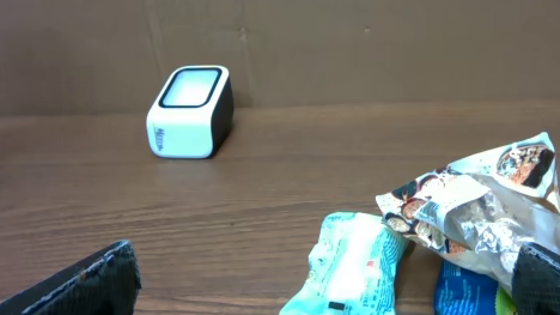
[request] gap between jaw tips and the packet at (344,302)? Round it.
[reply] Distance is 18 cm.
